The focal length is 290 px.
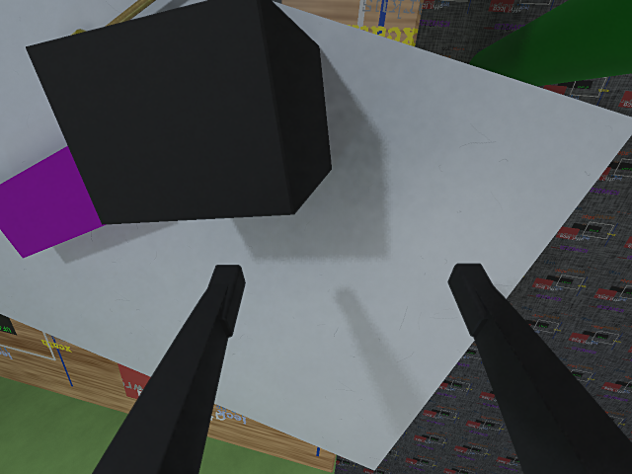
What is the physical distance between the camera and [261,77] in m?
0.090

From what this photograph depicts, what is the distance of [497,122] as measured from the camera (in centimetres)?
15.8

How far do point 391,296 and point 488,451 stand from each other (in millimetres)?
1328

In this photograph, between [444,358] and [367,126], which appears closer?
[367,126]

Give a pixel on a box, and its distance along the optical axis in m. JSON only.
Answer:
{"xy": [192, 113], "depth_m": 0.099}

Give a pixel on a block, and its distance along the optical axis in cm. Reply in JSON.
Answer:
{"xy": [45, 205], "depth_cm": 21.2}

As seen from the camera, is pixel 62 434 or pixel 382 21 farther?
pixel 62 434

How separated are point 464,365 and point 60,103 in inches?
45.45

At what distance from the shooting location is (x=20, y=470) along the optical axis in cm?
48.2

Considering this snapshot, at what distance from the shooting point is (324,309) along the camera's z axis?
0.233 m

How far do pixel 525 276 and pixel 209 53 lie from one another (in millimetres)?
965

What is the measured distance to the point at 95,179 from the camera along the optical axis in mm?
118

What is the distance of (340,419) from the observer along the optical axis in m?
0.282

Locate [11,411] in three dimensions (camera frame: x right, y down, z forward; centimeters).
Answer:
(-59.1, 33.8, 56.5)

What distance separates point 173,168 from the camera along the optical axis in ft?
0.358

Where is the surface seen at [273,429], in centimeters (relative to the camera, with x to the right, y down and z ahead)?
(-4.6, 20.6, 31.2)

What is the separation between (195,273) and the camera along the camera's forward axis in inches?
9.68

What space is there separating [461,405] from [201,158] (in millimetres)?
1267

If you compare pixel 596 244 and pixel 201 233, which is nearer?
pixel 201 233
